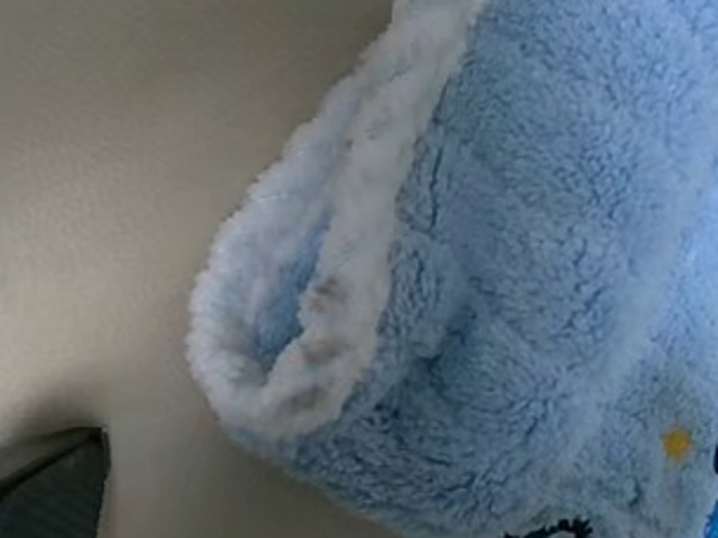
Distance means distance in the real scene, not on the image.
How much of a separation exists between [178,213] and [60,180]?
1.2cm

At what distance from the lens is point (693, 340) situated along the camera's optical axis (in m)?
0.110

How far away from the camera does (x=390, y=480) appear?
85 millimetres

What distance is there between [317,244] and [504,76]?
0.024m

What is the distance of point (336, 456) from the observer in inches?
3.24

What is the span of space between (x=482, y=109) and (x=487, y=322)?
0.019 m

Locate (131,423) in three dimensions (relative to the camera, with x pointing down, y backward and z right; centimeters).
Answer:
(1.6, -9.7, -2.4)

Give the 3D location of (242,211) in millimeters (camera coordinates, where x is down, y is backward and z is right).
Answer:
(-6, -94, -12)

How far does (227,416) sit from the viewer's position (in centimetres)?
8.5

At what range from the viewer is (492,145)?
0.088 metres

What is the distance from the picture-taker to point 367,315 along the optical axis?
0.259 ft

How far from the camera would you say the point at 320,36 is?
3.95 inches

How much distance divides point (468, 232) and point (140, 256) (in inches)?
1.32

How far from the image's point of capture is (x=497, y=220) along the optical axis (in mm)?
89

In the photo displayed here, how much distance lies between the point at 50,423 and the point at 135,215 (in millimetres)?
23

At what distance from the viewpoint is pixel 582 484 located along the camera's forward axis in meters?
0.099

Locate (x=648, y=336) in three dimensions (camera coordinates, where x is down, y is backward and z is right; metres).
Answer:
(0.008, -0.103, 0.032)

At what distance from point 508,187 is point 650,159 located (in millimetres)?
19
